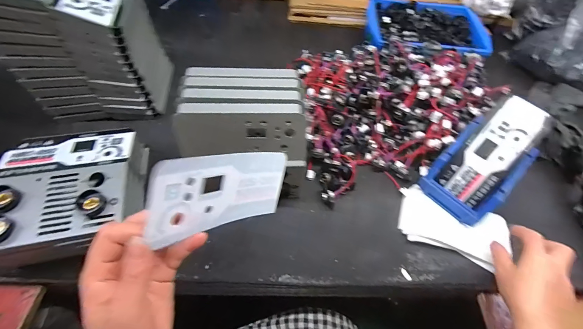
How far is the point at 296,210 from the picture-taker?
454 millimetres

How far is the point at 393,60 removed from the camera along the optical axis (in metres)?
0.55

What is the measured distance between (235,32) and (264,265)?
1.905 feet

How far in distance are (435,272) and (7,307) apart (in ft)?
1.86

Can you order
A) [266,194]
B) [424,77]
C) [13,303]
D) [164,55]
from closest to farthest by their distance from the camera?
[266,194]
[13,303]
[424,77]
[164,55]

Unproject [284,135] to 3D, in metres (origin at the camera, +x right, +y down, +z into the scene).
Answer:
(-0.008, -0.036, 0.369)

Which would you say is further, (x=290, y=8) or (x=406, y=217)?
(x=290, y=8)

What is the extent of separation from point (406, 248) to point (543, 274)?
0.508 feet

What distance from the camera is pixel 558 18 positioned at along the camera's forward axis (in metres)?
0.66

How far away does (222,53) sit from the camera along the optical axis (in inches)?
27.72

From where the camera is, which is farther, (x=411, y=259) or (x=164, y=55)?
(x=164, y=55)

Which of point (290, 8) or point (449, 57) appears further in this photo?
point (290, 8)

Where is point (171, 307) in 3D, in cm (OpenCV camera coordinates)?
(-10.4, 12.4, 26.7)

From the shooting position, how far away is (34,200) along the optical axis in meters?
0.36

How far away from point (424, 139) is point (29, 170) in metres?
0.56

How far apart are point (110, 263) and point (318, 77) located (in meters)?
0.47

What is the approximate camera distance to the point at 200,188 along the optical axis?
255 mm

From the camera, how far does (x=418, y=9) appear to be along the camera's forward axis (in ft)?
2.23

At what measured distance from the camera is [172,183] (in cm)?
22.9

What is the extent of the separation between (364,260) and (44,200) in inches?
16.19

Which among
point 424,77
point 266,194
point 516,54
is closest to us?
point 266,194

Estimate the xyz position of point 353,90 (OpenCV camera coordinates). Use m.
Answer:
(0.115, -0.136, 0.540)

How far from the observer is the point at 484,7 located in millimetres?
703
